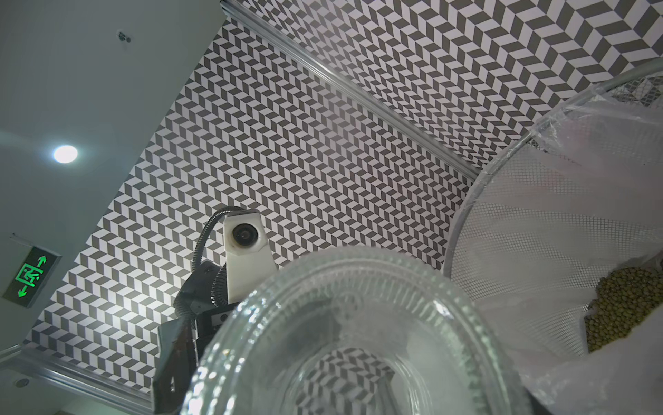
Camera distance of the point at <518, 169>? Answer in millimetres. Digits only.
Answer: 254
How distant is the point at <435, 131> from the point at <595, 197>? Answer in millimetres. Digits only.
Answer: 534
depth from camera for the point at <435, 131>
Answer in millimetres. Digits only.
Answer: 730
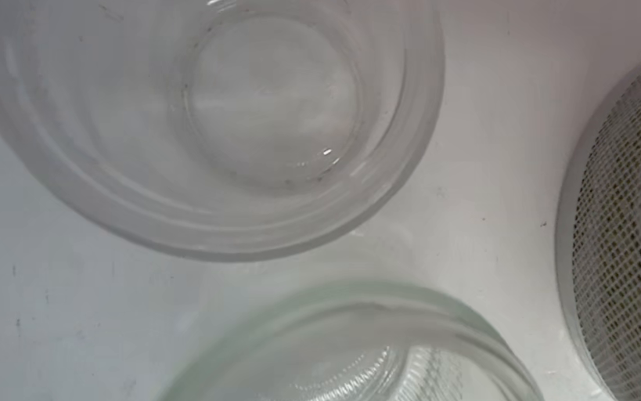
Camera distance of the point at <367, 126>? Answer in millimetres. Digits only.
Answer: 217
How distant is the point at <563, 34> from the point at <141, 265>? Answer in millimetres. Digits only.
Answer: 189
depth from camera for the point at <167, 31>
Answer in millimetres. Digits only.
Answer: 215
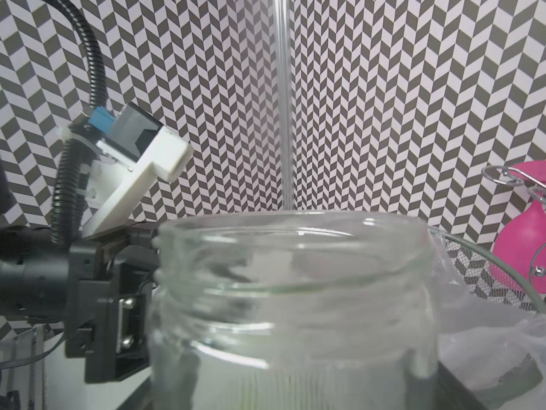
Camera distance of the point at <118, 209>? Answer in millimetres. Digits only.
Answer: 174
How distant is the point at <540, 133> from the point at <507, 71>? Answer in millimetres. Digits only.
Answer: 101
depth from camera for the point at <460, 140>
Answer in millimetres. Digits only.
Answer: 461
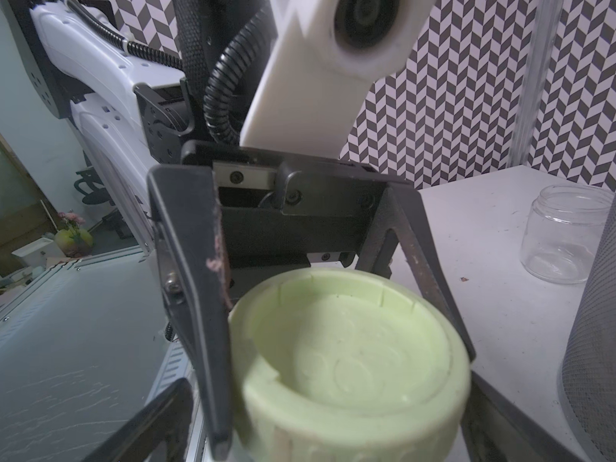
Camera distance of the point at <415, 152>? Answer in millimetres. Digits only.
Answer: 665
How distant is the point at <551, 15> from the point at <442, 24>? Answer in millimetres. Digits only.
Answer: 226
depth from camera for the point at <441, 62>
Answer in millimetres. Digits only.
Answer: 582
